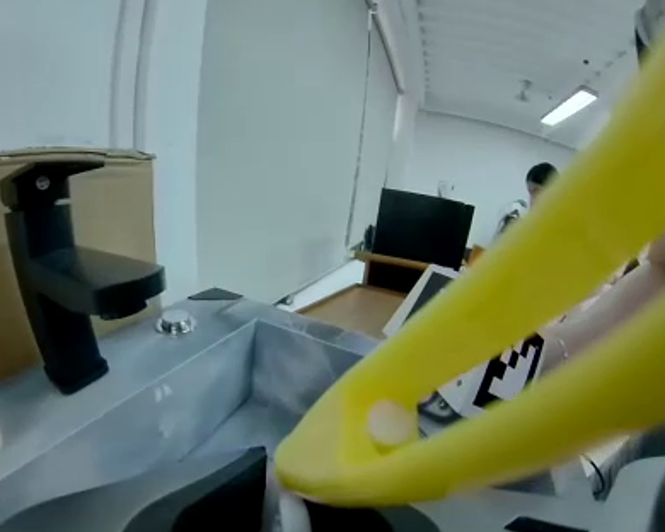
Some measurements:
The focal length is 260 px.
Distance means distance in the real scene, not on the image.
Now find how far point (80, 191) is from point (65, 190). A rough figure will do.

11 centimeters.

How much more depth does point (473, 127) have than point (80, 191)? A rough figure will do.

363 centimeters.

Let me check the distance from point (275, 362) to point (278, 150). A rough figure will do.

90 centimeters.

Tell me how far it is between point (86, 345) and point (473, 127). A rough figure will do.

491 centimeters.

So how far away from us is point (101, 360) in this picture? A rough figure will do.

15 centimeters.

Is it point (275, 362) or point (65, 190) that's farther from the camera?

Point (275, 362).

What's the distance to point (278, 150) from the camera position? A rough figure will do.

99 centimeters.

